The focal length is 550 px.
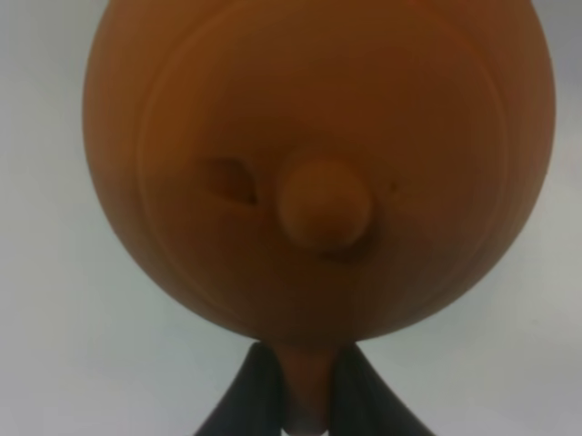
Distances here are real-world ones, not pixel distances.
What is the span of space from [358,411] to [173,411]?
18.2 centimetres

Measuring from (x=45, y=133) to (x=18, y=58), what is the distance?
0.080 ft

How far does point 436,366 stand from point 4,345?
179 mm

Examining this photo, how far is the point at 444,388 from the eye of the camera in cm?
23.8

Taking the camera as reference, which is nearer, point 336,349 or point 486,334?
point 336,349

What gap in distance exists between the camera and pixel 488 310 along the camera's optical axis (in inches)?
8.35

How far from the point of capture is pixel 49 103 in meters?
0.180

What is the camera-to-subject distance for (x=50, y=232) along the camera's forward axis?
0.205m

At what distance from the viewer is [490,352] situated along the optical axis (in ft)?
0.721

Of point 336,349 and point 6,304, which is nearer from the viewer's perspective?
point 336,349

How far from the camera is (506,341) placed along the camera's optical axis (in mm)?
215

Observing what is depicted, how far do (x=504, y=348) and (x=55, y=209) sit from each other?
0.579ft

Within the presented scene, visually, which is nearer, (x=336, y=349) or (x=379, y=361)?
(x=336, y=349)

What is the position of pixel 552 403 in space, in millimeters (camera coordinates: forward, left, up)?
(223, -103, -73)

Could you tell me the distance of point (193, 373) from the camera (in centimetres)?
23.7

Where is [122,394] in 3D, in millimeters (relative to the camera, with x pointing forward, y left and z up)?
(246, 77, -77)

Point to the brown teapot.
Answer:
(318, 163)

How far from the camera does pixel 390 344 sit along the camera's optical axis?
0.236 m
